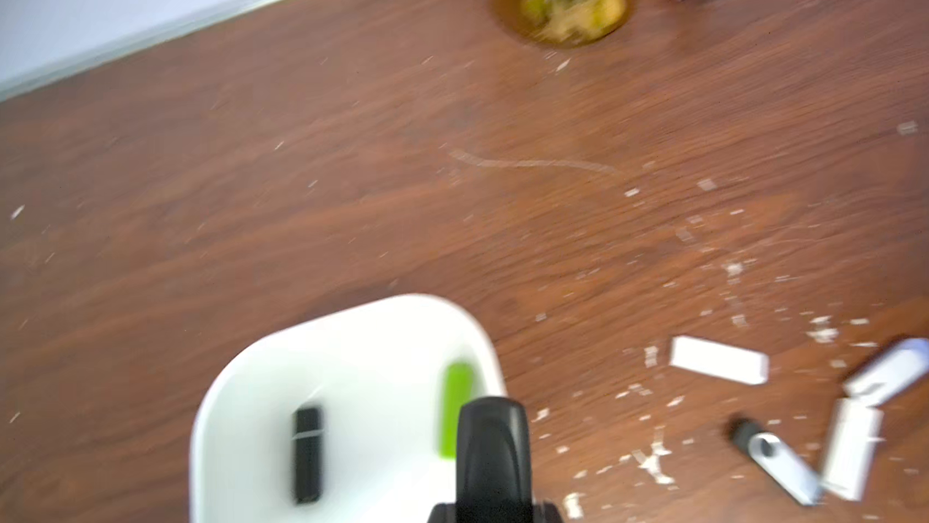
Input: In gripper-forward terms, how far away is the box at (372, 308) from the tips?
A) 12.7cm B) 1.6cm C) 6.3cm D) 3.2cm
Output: A)
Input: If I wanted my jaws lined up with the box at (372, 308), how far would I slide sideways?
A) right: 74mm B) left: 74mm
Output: B)
